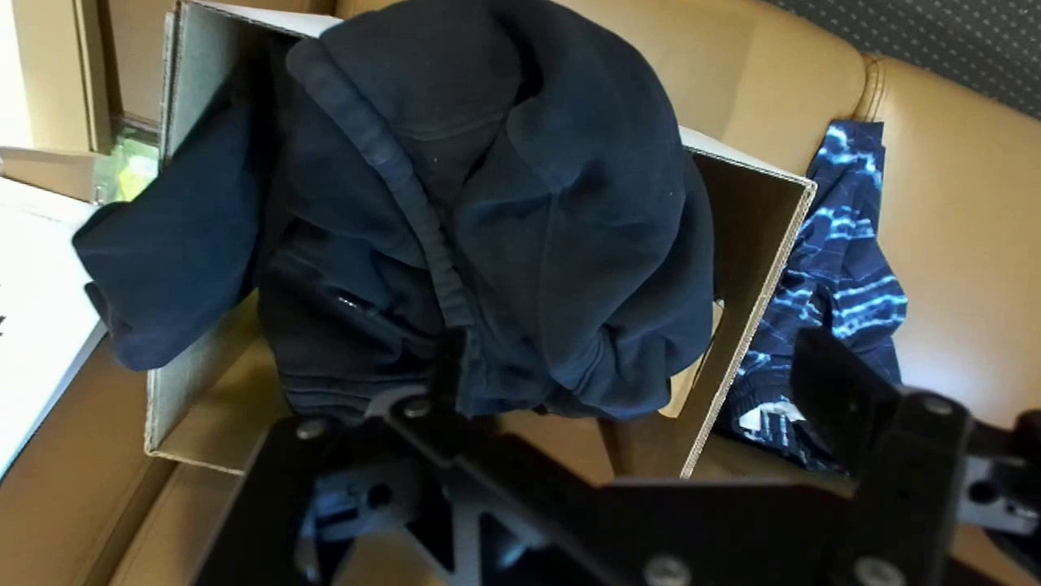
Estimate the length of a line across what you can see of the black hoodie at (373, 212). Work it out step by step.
Real span ≈ 36.0 cm
Opposite edges: (97, 217), (709, 206)
Apparent span = √((709 - 97)² + (217 - 206)²) = 612 px
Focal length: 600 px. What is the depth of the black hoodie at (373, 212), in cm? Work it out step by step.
Distance from the camera = focal length × real span / apparent span = 600 × 36.0 / 612 = 35.3 cm
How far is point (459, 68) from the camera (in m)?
0.301
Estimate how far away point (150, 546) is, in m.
0.418
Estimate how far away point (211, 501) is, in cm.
45.0
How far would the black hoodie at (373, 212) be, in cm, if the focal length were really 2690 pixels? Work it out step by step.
Distance from the camera = focal length × real span / apparent span = 2690 × 36.0 / 612 = 158.2 cm
